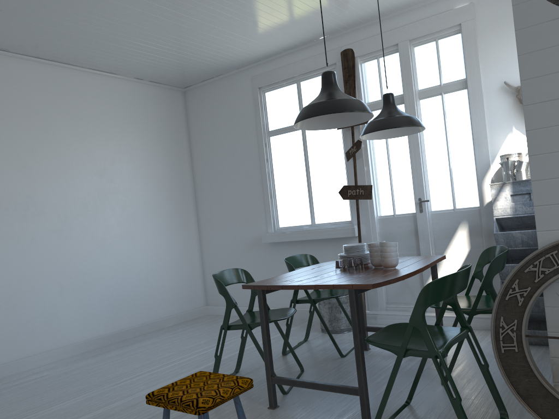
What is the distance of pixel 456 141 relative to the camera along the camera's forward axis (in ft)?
17.8

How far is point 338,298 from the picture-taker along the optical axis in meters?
5.30

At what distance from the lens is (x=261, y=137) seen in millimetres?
6958

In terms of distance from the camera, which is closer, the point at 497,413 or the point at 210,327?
the point at 497,413

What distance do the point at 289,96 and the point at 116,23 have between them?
246 cm

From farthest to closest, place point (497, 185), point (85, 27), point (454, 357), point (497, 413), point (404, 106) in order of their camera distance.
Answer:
point (404, 106)
point (85, 27)
point (497, 185)
point (454, 357)
point (497, 413)

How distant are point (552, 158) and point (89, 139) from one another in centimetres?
551

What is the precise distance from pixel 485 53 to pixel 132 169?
475 cm

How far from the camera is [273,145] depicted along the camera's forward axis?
6.93 m

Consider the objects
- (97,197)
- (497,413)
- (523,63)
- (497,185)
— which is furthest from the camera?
(97,197)

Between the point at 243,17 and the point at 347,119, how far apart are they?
2.08 metres

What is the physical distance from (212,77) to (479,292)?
532 centimetres

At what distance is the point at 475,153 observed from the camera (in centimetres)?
524

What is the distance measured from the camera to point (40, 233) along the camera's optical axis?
5771 mm

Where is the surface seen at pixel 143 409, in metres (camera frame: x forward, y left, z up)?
(3.85, 1.08, -1.52)

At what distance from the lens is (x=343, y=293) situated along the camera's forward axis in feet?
16.1

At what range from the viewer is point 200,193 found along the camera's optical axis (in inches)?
306

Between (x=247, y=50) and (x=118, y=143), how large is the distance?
2.21m

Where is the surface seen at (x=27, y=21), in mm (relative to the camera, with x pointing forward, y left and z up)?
(4933, 2573, 2006)

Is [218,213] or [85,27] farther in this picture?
[218,213]

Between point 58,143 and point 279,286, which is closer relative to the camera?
point 279,286

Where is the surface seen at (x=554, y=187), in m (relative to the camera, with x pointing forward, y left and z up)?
(2.77, -1.57, 0.18)

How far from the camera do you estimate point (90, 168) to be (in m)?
6.39
